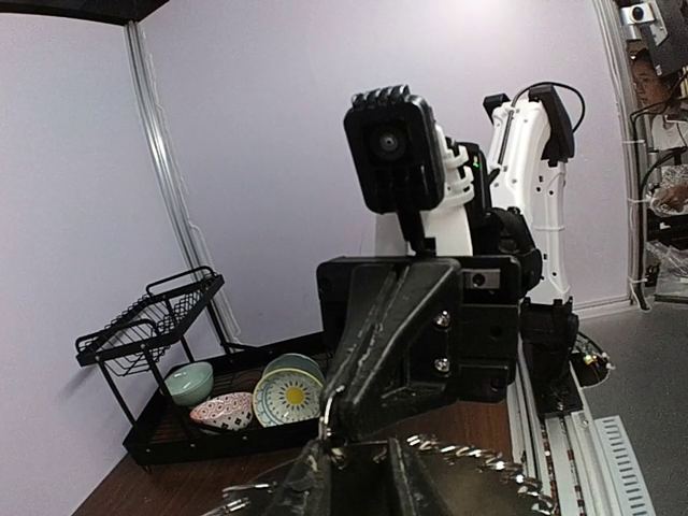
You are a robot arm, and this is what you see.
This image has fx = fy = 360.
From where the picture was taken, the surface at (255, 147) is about 30 inches away.
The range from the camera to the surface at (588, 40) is 19 inches.
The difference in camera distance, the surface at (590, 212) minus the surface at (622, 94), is 5 inches.
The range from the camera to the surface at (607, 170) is 22 inches.
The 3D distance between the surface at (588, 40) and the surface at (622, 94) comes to 5 inches.
